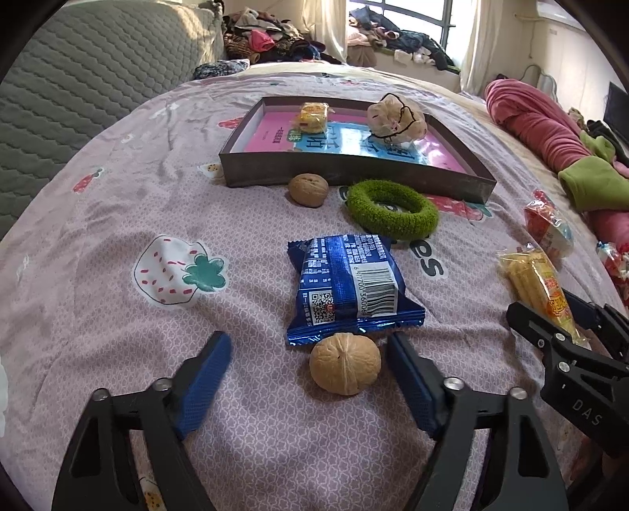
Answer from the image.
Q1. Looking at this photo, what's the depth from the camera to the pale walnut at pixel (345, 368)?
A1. about 9.3 cm

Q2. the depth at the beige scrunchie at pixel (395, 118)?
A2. about 27.0 cm

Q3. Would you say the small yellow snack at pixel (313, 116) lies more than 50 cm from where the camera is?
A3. no

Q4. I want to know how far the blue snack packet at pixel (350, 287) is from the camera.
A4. about 11.7 cm

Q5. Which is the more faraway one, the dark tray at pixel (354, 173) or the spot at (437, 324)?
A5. the dark tray at pixel (354, 173)

